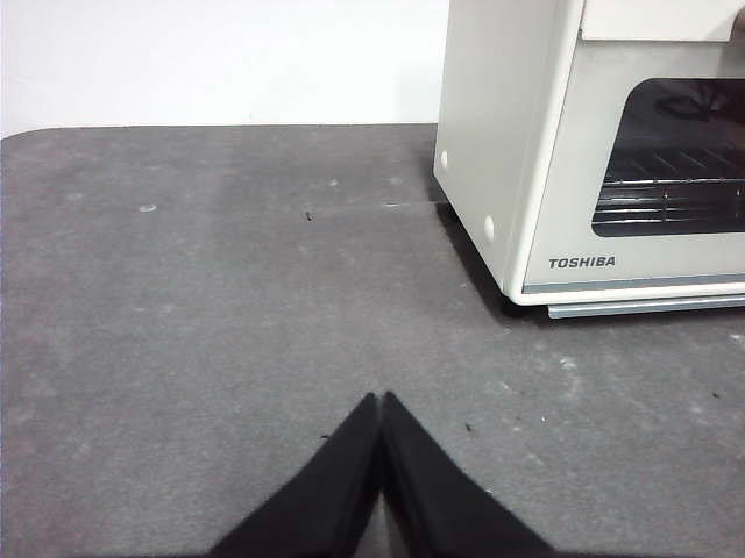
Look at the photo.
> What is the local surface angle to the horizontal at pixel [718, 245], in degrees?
Roughly 89°.
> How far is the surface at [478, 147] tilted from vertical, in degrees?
Roughly 0°.
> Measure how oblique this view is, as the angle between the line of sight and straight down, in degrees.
Roughly 57°.
